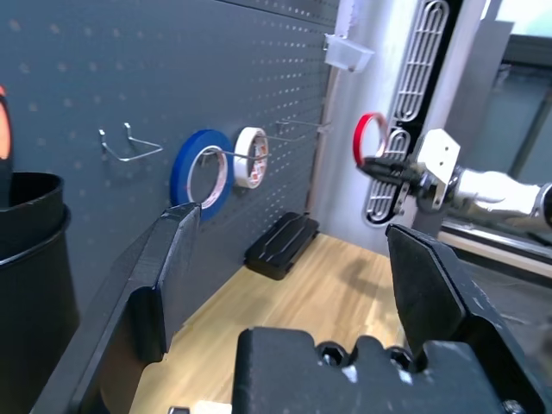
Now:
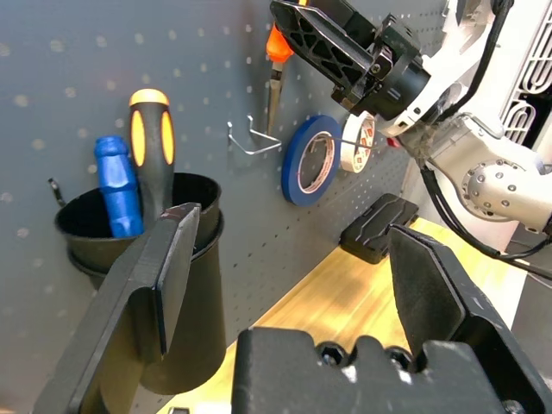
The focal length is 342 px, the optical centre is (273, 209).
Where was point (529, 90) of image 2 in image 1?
[402, 118]
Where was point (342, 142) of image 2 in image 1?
[234, 157]
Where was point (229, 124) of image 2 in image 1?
[101, 132]
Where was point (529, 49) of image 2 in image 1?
[397, 84]
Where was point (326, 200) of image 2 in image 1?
[224, 218]
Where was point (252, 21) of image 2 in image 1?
[120, 27]
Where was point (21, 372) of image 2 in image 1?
out of view
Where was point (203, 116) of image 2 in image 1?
[67, 120]
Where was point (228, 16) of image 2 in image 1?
[91, 17]
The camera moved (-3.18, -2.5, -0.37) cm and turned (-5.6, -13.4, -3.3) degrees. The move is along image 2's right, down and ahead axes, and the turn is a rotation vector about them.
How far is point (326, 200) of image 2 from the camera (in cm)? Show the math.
In image 1: (224, 218)
Lens distortion: small
With the camera's turn undone = (224, 218) rotated by (5.6, 13.4, 3.3) degrees = (305, 184)
Disparity in x = 305 - 326 = -21 px
Pixels from centre = 305 - 273 = 32 px
Depth = (focal length * move right - pixels from centre * move ahead) / disparity = (342 * (-3.18) - 32 * (-0.37)) / (-21) = (-1087.56 - (-11.84)) / (-21) = -1075.72 / (-21) = 51.2 cm
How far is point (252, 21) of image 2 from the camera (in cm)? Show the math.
In image 1: (120, 27)
Lens distortion: small
With the camera's turn undone = (120, 27) rotated by (5.6, 13.4, 3.3) degrees = (214, -10)
Disparity in x = 214 - 252 = -38 px
Pixels from centre = 214 - 273 = -59 px
Depth = (focal length * move right - pixels from centre * move ahead) / disparity = (342 * (-3.18) - (-59) * (-0.37)) / (-38) = (-1087.56 - 21.83) / (-38) = -1109.39 / (-38) = 29.2 cm
